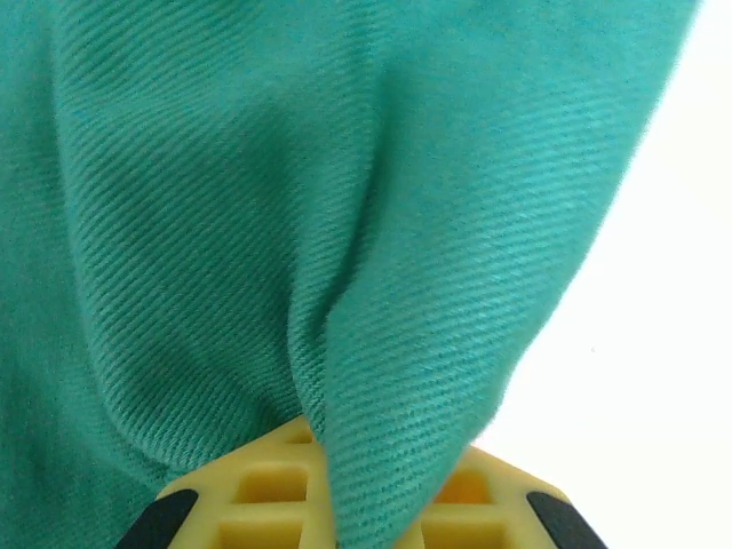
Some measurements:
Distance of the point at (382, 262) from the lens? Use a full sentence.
Along the camera's viewing axis, the point at (382, 262) is 6.8 centimeters out.

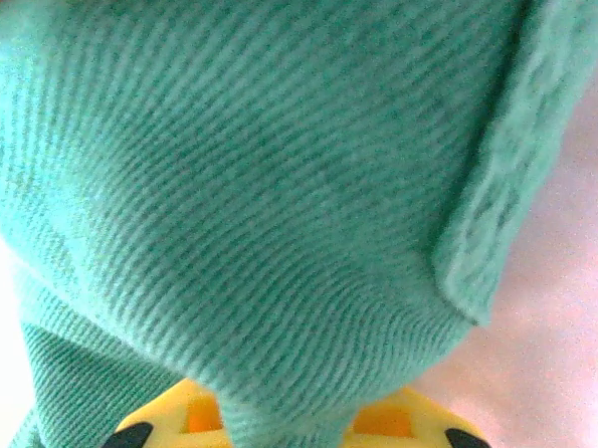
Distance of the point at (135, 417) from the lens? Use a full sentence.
Along the camera's viewing axis, the point at (135, 417) is 6.2 centimeters out.

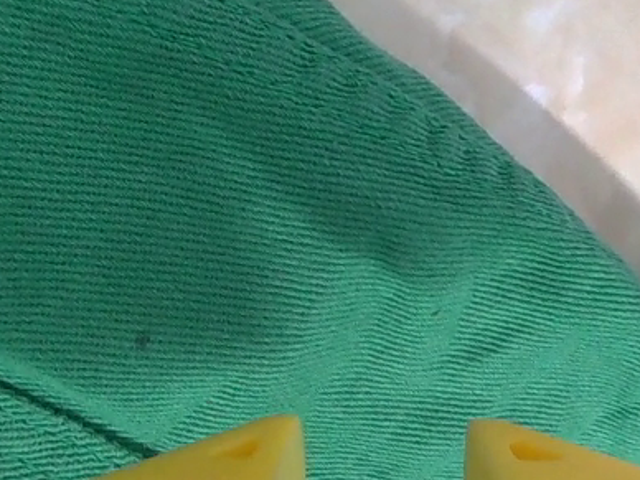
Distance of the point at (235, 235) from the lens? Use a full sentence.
Along the camera's viewing axis, the point at (235, 235) is 11.7 centimeters out.

